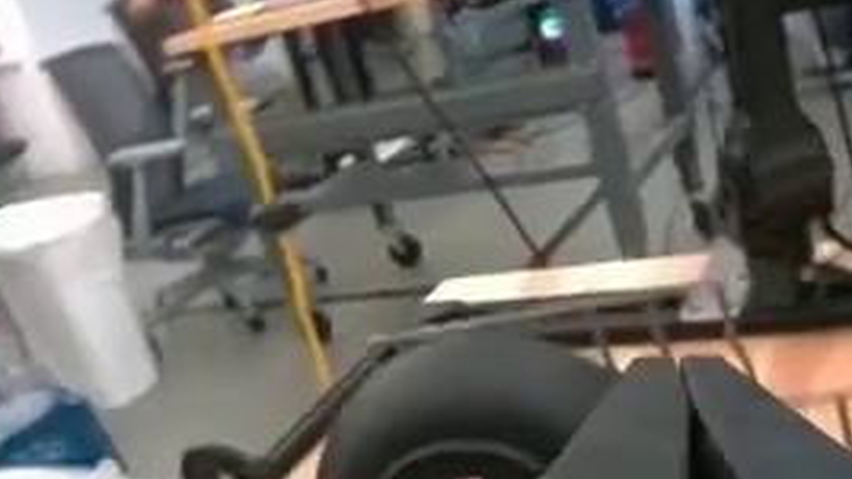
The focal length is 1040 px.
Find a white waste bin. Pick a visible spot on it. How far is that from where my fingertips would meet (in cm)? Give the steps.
Where the fingertips would meet: at (676, 407), depth ≈ 11.0 cm
White waste bin: at (43, 244), depth ≈ 259.3 cm
Forward = object depth - fingertip depth = 259.3 - 11.0 = 248.3 cm
Right of the fingertips ≈ -136.4 cm
Down from the fingertips ≈ 2.5 cm
Total distance = √(forward² + right² + down²) = √(248.3² + (-136.4)² + 2.5²) = 283.3 cm
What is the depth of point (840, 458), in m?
0.081
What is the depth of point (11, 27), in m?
4.756
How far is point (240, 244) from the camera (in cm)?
315.2
